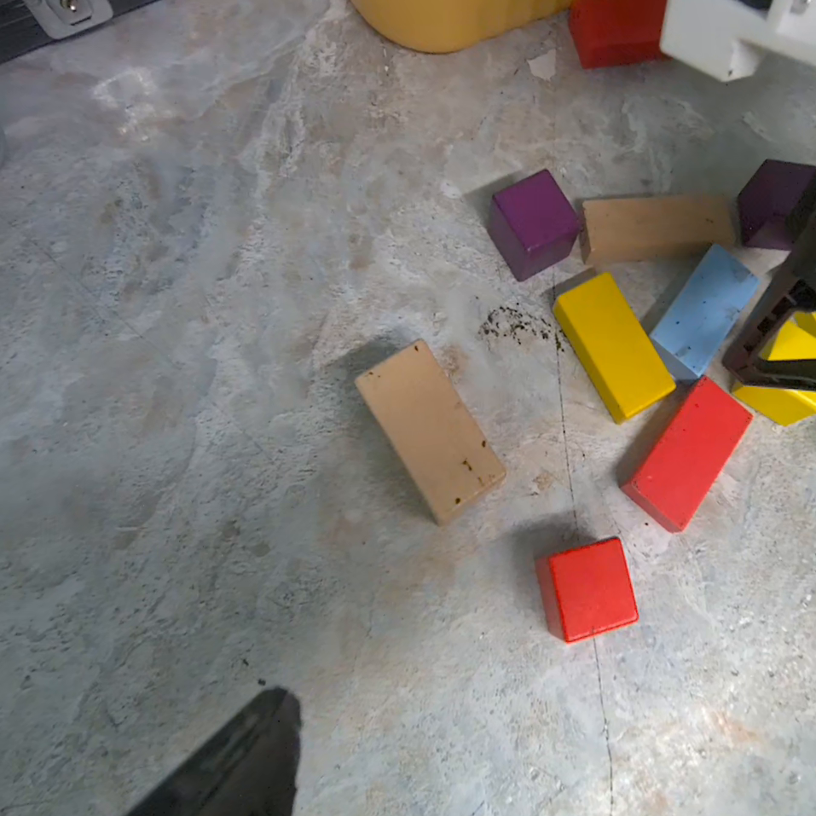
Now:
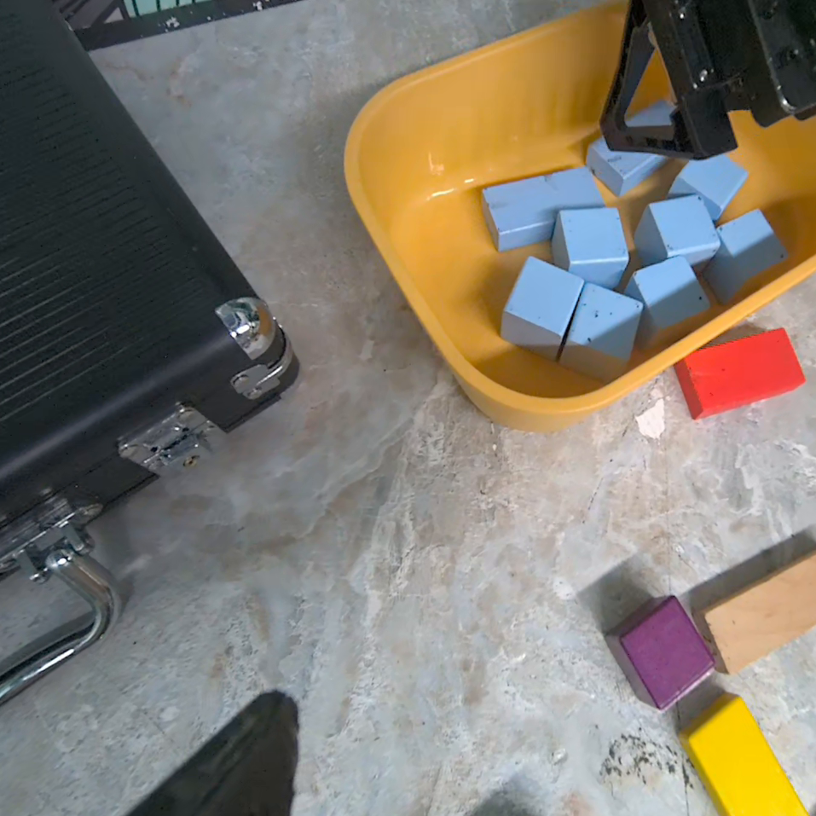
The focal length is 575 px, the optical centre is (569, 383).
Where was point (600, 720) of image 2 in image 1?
[481, 293]
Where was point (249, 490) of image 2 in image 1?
[137, 76]
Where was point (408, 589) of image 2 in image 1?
[298, 173]
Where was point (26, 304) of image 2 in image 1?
out of view
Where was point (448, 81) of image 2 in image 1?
out of view
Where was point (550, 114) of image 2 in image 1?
out of view
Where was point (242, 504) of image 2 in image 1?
[130, 86]
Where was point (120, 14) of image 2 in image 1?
out of view
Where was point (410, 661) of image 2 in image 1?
[299, 229]
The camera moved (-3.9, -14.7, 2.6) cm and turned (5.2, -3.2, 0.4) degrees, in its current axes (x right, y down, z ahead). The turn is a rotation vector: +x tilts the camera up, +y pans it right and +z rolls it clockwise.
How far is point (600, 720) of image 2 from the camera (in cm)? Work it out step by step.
Match in image 1: (481, 293)
Lens distortion: small, but non-square pixels can throw off triangulation
Estimated depth ≈ 24.1 cm
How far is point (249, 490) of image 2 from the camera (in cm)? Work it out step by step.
Match in image 1: (137, 76)
Lens distortion: small, but non-square pixels can throw off triangulation
Estimated depth ≈ 24.9 cm
